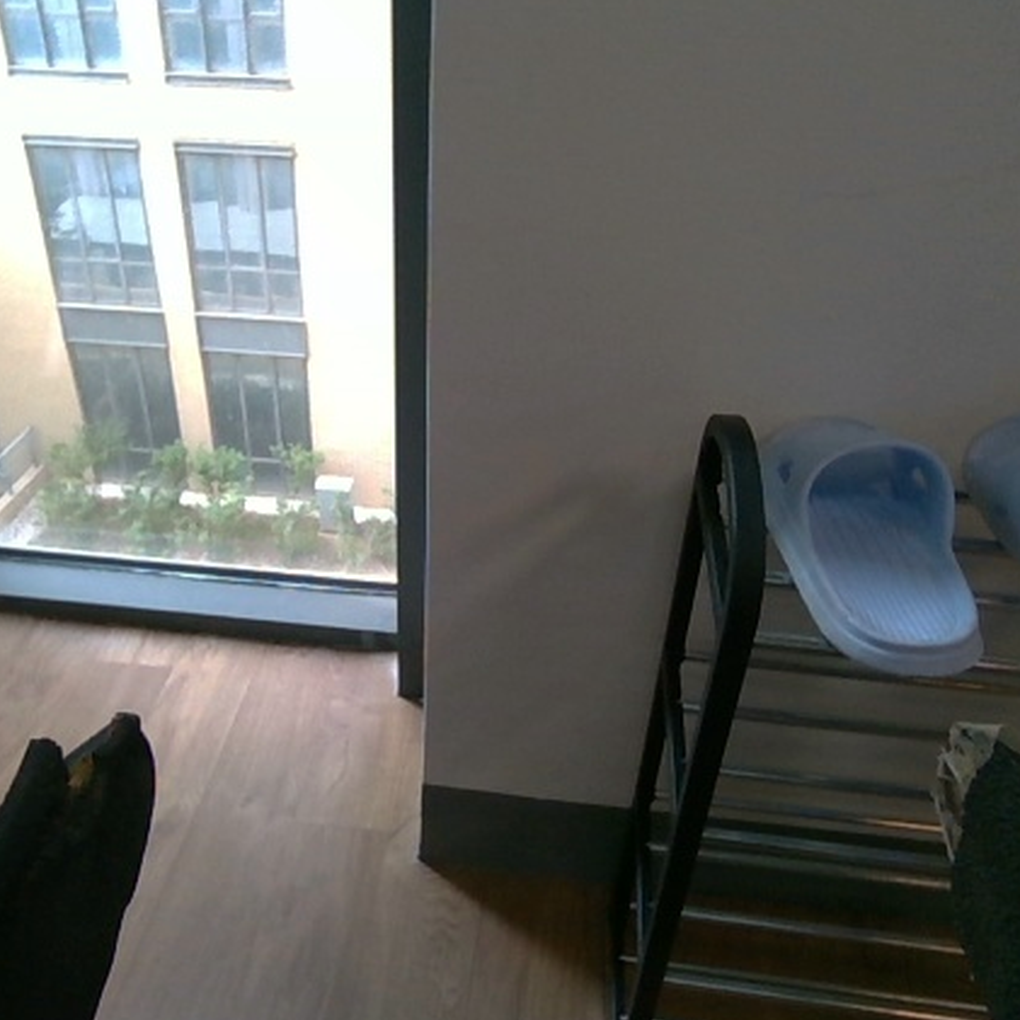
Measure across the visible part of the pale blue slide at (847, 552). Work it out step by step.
Physical span ≈ 8.8 cm
Edges: (788, 564), (950, 533)
Span in pixels = sqrt((950 - 788)^2 + (564 - 533)^2) = 165 px
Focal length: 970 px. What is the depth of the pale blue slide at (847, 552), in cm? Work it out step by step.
Depth = focal length * physical span / span in pixels = 970 * 8.8 / 165 = 51.7 cm
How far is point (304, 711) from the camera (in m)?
1.08
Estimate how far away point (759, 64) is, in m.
0.46
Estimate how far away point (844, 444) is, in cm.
52.2
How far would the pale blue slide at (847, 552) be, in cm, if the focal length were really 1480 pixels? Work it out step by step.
Depth = focal length * physical span / span in pixels = 1480 * 8.8 / 165 = 78.9 cm
